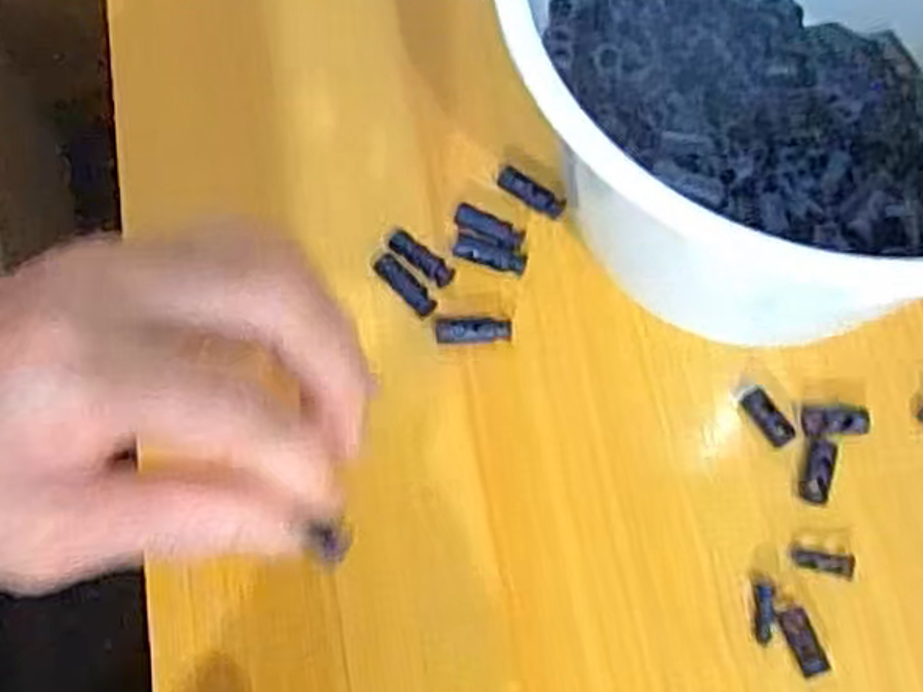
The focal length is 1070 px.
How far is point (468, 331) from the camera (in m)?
0.325
